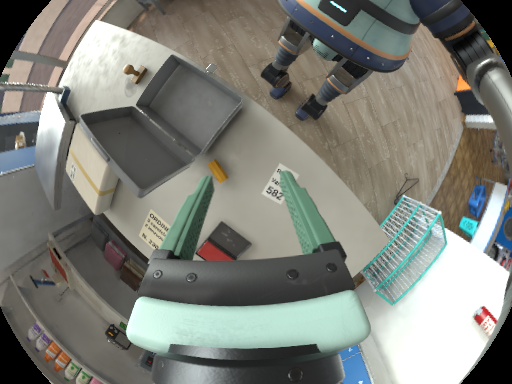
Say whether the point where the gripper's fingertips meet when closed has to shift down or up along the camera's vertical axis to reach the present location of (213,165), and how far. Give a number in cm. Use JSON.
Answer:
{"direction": "up", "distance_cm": 5.2}

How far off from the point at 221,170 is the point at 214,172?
1.8 cm

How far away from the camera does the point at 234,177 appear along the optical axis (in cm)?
42.3

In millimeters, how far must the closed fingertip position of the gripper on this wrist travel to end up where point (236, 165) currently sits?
256

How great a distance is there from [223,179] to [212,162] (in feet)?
0.16

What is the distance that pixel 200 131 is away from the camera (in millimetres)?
392

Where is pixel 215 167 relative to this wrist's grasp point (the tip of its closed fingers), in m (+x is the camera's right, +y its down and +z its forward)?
(-0.087, -0.047, 0.225)

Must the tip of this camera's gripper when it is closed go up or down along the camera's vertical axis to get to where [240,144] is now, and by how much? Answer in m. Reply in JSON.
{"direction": "up", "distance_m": 0.105}

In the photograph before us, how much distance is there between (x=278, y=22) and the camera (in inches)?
37.70

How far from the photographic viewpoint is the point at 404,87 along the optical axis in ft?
3.33

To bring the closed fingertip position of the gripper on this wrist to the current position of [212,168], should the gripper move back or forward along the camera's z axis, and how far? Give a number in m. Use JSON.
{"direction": "forward", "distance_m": 0.226}

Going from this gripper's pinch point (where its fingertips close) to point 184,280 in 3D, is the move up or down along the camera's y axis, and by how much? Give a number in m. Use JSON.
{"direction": "down", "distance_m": 0.044}

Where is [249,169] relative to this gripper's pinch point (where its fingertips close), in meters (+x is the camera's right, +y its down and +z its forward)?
(-0.007, -0.045, 0.249)

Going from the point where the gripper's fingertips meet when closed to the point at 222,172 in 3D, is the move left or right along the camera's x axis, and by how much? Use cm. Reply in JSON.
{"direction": "left", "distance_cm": 7.1}

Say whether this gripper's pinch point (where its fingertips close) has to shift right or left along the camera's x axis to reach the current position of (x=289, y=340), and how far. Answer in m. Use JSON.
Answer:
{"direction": "right", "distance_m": 0.019}

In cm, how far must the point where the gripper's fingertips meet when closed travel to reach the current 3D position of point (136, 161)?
24.8

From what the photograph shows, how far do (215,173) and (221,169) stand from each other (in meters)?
0.02

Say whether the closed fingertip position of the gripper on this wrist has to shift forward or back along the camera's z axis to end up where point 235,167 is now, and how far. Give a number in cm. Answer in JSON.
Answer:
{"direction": "forward", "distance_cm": 24.9}

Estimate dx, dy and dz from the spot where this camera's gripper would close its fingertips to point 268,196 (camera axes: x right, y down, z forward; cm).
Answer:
(4.1, 2.3, 26.3)

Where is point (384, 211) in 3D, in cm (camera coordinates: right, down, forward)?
(129.8, 19.7, 135.7)
